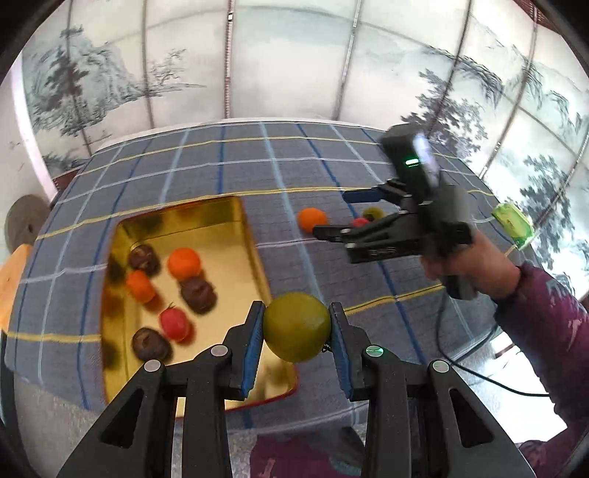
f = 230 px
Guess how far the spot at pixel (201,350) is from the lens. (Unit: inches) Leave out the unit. 7.8
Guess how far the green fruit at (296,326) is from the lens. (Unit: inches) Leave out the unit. 3.9
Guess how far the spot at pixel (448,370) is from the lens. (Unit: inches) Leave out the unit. 2.2
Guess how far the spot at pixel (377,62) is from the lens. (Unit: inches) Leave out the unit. 26.5
